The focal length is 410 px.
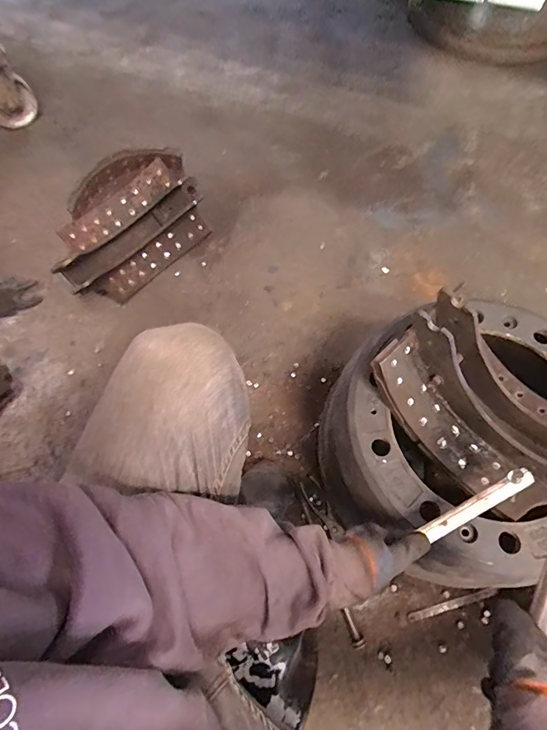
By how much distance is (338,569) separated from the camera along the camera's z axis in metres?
0.421

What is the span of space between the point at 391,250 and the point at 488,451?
0.606 meters

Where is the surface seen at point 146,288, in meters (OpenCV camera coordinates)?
(-0.314, -0.188, 1.006)

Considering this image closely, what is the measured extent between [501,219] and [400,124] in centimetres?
42.6

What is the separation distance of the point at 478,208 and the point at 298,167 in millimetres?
499

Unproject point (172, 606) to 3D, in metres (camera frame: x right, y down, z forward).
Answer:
(-0.077, 0.184, 0.310)

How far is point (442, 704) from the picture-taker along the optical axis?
668 mm

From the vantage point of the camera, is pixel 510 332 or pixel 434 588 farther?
pixel 434 588

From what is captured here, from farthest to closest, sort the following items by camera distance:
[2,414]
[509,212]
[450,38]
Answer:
[450,38], [509,212], [2,414]

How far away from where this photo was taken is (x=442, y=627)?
2.315ft

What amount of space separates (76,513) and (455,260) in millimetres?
995

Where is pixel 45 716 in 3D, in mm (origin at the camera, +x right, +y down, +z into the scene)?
(-117, 181, 210)

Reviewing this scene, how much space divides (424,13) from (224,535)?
189.7 centimetres

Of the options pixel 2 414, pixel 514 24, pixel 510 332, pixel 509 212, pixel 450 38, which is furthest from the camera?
pixel 450 38

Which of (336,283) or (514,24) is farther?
(514,24)

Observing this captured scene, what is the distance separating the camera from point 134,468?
1.249ft

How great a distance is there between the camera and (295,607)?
38.3 centimetres

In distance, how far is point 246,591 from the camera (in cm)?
37.6

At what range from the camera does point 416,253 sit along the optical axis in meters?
1.024

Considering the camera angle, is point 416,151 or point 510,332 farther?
point 416,151

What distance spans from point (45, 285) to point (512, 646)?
46.08 inches

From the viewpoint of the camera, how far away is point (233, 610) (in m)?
0.377

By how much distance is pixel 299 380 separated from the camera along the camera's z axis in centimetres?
90.3
